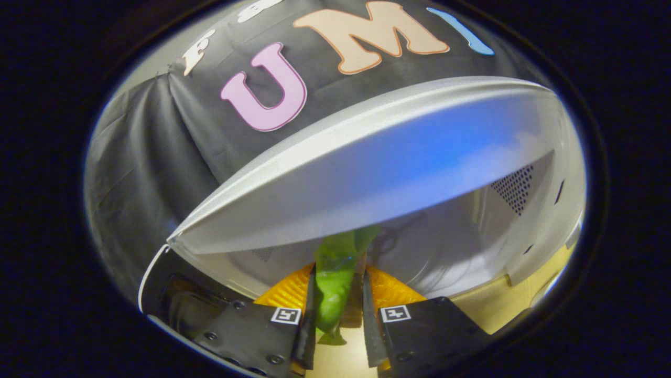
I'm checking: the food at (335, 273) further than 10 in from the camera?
no
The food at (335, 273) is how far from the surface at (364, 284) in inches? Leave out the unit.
0.9
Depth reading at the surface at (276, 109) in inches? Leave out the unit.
16.2
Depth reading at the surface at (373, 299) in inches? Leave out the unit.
3.1
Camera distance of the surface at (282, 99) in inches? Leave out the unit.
15.3
